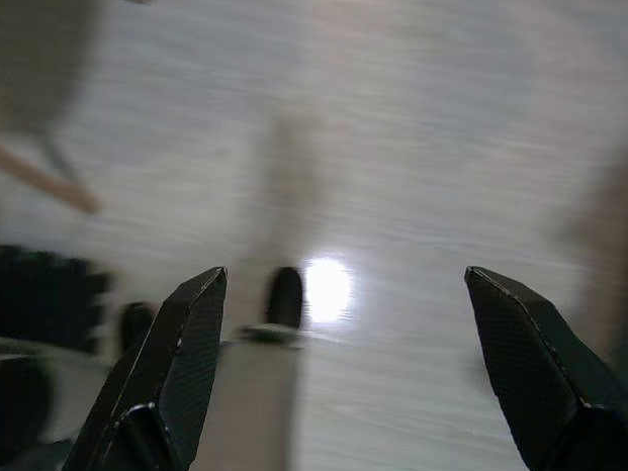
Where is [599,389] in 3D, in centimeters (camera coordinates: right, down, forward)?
(4.6, 2.5, 6.7)

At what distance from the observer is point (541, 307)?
82 millimetres

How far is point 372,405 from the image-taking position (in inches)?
26.06

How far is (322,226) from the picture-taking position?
64.3 centimetres

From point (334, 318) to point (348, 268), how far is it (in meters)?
0.083

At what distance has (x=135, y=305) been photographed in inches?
25.72

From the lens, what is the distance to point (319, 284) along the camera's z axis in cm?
64.8

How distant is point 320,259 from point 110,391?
57.8cm

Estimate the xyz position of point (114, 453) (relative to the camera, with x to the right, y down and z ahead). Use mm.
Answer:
(-30, 33, 62)

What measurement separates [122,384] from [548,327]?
3.09 inches

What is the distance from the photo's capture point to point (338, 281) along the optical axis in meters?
0.648

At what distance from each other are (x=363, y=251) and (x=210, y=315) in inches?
22.06

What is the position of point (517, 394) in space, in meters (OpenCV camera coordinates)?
(0.041, 0.032, 0.084)

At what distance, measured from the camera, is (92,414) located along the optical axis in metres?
0.067

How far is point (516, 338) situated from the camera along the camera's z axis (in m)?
0.084

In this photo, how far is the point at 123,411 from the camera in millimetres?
66

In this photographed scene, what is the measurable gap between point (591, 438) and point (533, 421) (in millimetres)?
12
